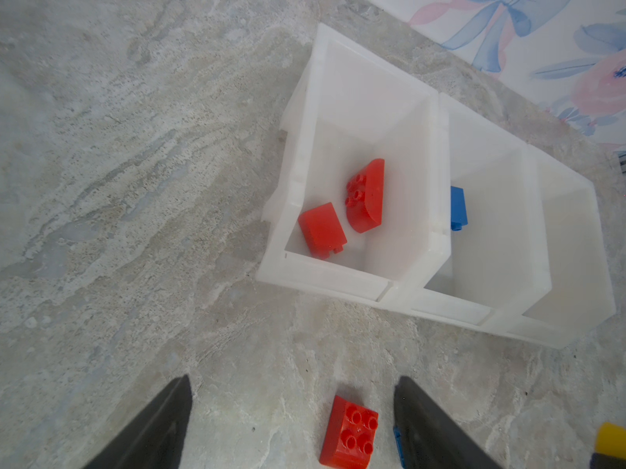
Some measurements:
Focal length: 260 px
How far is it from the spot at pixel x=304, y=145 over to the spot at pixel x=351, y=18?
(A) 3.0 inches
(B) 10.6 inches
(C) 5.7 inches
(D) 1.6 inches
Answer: B
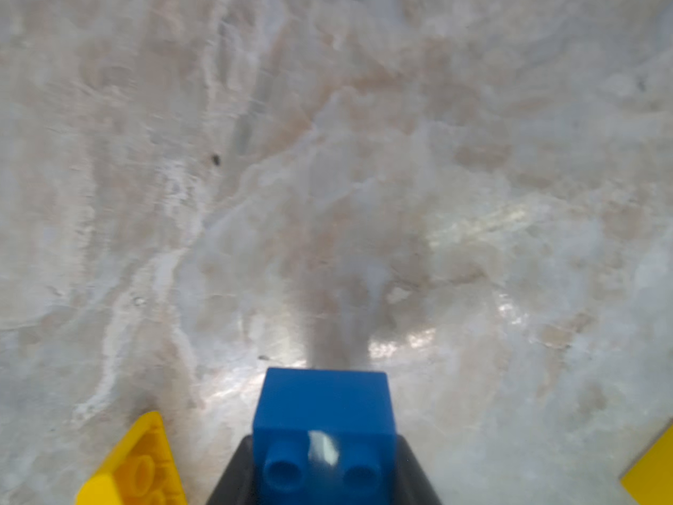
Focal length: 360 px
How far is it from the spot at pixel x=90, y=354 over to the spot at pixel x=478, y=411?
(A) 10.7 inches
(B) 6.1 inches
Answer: B
